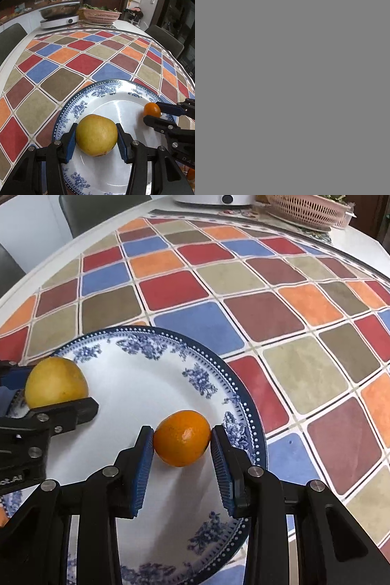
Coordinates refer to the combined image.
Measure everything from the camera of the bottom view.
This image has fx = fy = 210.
The true width of the small orange fruit @ [181, 438] is 3.4 centimeters.
